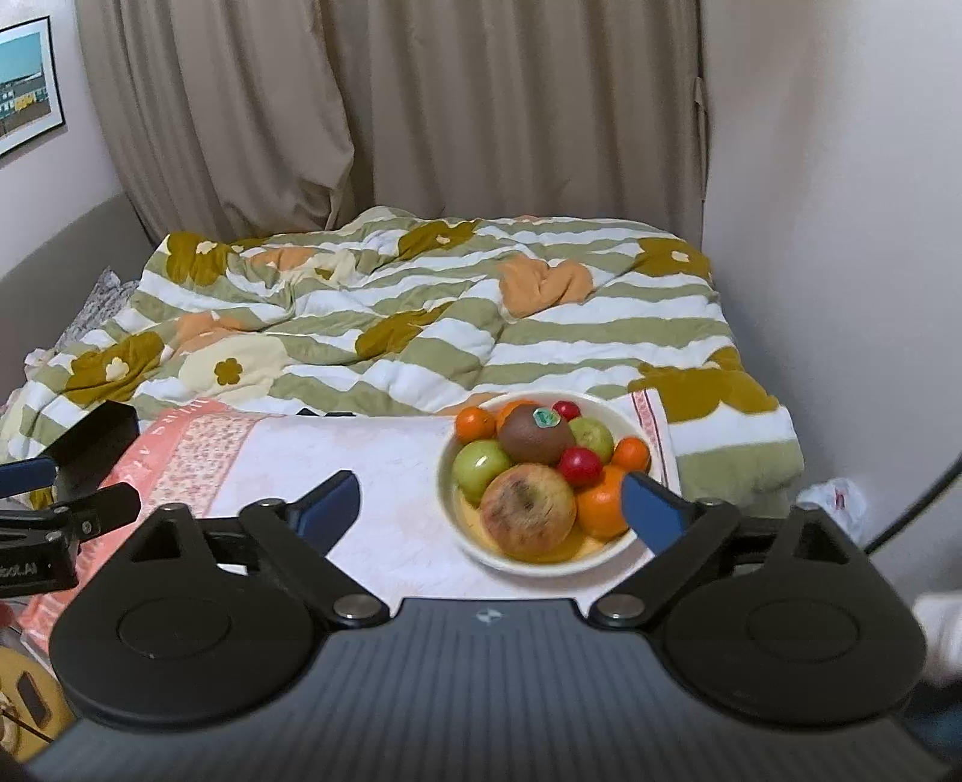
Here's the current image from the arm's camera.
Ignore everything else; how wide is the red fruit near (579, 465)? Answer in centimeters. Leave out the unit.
3.4
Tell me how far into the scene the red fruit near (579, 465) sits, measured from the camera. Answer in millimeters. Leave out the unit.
333
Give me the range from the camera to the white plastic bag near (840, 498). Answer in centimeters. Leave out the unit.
56.5
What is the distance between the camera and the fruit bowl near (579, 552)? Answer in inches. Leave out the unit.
13.4
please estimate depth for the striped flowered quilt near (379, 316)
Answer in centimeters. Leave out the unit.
97.0
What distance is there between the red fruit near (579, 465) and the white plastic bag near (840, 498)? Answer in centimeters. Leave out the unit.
59.8
